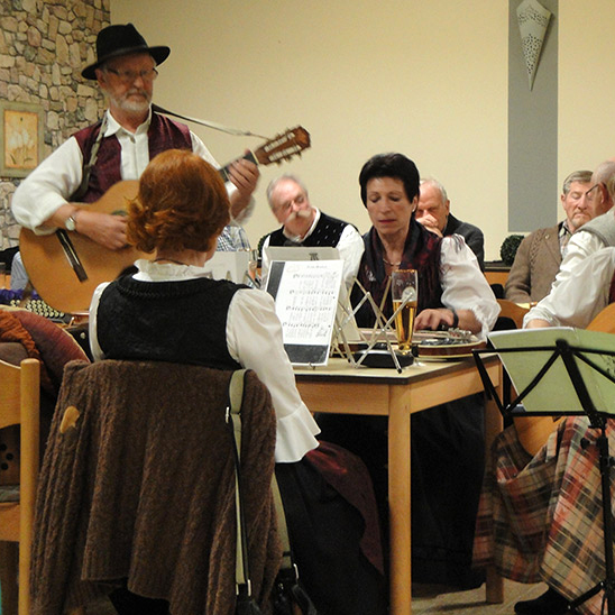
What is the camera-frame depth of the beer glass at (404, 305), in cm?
267.4
